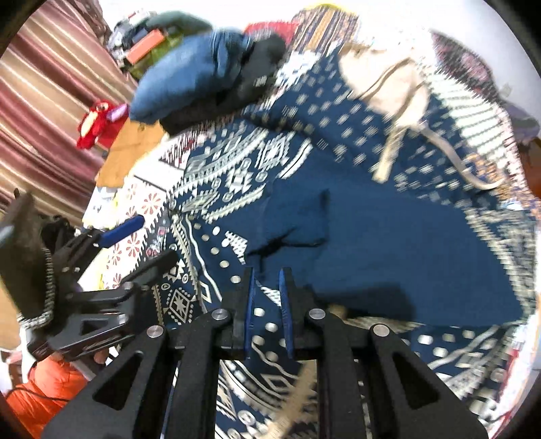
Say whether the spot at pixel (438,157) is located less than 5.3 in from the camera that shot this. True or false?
False.
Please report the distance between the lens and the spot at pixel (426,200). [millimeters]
153 mm.
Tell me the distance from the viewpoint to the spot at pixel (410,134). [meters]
0.191 m.
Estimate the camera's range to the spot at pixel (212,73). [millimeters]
235 mm.
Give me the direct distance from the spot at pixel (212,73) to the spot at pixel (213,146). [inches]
4.5 in.
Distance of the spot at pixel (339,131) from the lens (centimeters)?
22.0 cm.
